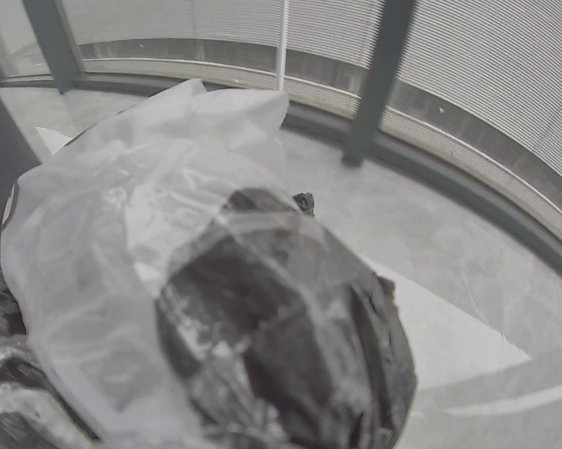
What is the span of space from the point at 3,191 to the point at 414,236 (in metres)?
0.853

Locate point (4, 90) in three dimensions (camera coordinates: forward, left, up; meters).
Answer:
(1.237, 2.254, 1.304)

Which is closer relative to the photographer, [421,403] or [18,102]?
[421,403]

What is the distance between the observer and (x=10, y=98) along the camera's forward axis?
1.081 m

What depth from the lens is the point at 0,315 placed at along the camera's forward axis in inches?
5.56

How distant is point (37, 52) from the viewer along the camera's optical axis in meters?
1.018

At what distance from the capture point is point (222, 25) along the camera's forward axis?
72.7 cm

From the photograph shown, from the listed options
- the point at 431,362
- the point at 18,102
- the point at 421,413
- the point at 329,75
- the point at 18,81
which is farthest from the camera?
the point at 18,81

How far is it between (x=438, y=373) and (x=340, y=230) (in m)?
0.355

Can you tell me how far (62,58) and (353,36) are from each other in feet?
4.590

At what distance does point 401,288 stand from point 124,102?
1.187 m

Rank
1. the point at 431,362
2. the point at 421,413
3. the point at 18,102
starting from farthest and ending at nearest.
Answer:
the point at 18,102, the point at 431,362, the point at 421,413

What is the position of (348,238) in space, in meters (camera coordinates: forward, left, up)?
(0.576, -0.151, -0.030)

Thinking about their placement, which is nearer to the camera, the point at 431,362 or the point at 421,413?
the point at 421,413

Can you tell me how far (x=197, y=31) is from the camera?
0.763 meters

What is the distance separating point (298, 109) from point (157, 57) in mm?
642

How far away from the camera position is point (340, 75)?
0.742 m

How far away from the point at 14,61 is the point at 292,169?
2410 mm

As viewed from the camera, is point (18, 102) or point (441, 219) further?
point (18, 102)

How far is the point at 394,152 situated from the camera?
74.9 centimetres

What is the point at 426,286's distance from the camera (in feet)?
1.729

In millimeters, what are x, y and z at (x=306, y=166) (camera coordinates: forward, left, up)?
(715, -73, 159)

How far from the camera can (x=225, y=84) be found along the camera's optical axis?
0.909 meters
